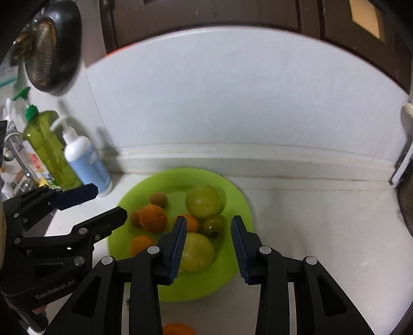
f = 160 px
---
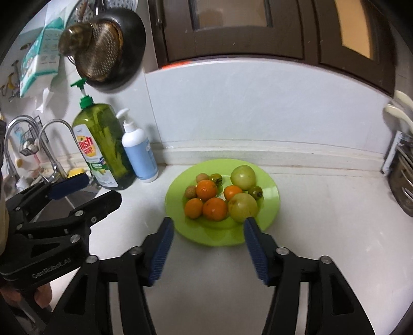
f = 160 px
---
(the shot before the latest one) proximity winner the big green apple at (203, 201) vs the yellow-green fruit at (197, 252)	the yellow-green fruit
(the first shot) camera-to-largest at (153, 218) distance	201 millimeters
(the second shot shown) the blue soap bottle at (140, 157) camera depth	328 millimeters
